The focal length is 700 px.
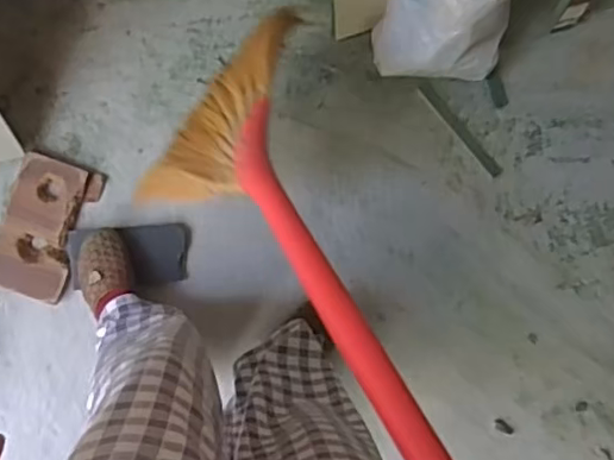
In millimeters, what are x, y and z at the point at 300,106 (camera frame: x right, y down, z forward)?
(-11, -207, 1166)

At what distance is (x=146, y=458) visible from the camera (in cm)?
55.1

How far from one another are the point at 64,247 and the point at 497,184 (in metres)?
0.728

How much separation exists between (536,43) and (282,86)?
45.1 cm

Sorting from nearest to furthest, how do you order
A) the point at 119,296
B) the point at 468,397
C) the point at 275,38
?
the point at 275,38 < the point at 119,296 < the point at 468,397

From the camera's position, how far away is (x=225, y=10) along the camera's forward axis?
1.168 meters

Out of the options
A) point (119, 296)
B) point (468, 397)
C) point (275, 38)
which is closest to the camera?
point (275, 38)

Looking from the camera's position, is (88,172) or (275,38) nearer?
(275,38)

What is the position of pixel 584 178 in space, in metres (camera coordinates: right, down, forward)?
(0.481, -0.089, 1.211)

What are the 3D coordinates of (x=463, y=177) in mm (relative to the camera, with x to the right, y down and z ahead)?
(268, -90, 1198)

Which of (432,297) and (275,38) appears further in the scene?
(432,297)

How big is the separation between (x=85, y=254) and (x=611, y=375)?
908mm

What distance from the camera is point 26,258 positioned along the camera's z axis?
3.741 feet

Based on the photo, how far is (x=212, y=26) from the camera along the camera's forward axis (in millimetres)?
1169

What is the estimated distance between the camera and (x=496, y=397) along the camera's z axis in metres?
1.234

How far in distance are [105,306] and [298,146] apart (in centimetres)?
40.0

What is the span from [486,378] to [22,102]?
2.990ft

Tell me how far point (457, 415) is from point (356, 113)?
0.547m

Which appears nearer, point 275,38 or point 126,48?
point 275,38

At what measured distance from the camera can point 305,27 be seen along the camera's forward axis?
1.148 metres

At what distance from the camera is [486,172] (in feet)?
3.931

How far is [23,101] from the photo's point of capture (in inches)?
45.43

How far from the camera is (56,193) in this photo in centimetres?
113.8
